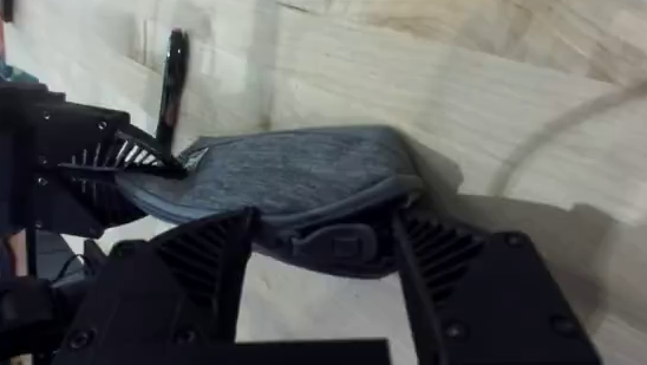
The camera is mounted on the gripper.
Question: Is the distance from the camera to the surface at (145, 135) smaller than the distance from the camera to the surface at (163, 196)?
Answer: No.

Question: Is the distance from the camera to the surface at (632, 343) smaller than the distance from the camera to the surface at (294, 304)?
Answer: Yes.

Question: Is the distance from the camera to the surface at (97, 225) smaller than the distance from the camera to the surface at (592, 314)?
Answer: No.

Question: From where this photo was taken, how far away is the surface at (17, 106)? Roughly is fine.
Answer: Roughly 274 millimeters.

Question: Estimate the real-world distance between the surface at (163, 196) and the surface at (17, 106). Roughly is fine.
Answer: Roughly 120 millimeters.

